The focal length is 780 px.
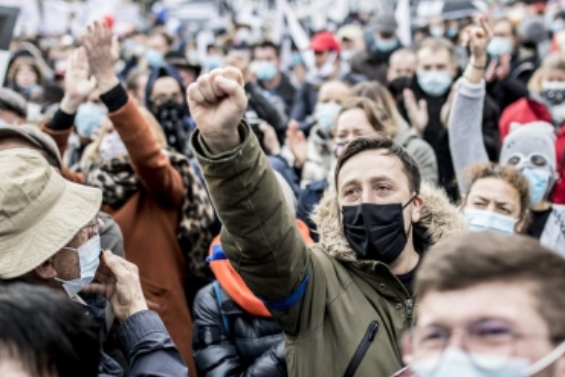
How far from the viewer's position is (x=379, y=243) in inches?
106

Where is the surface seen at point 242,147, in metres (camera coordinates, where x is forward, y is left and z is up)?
(2.16, 0.11, 0.11)

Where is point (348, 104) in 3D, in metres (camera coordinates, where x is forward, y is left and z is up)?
(4.73, -0.40, 0.51)

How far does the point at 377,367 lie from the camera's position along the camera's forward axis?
241 centimetres

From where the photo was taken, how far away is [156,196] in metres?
4.22

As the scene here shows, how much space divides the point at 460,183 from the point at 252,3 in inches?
581

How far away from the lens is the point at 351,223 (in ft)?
8.94

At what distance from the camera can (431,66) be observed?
6.39 m

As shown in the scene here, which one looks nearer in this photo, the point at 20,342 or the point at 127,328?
the point at 20,342

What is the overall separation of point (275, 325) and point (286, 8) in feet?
30.7

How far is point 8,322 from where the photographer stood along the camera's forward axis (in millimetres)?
1803

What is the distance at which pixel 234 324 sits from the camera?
3.25 meters

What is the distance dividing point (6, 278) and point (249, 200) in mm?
762

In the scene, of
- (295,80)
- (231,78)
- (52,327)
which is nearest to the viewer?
(52,327)

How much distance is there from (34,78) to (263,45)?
2753mm

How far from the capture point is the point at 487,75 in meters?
7.01

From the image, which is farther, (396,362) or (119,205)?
(119,205)

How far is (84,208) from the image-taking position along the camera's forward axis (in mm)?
2617

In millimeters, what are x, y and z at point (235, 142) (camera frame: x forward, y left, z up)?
(2180, 128, 127)

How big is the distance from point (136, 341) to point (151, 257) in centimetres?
188

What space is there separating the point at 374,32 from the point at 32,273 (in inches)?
331

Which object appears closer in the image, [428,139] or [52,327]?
[52,327]

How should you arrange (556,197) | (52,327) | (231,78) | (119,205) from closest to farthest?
(52,327) < (231,78) < (119,205) < (556,197)
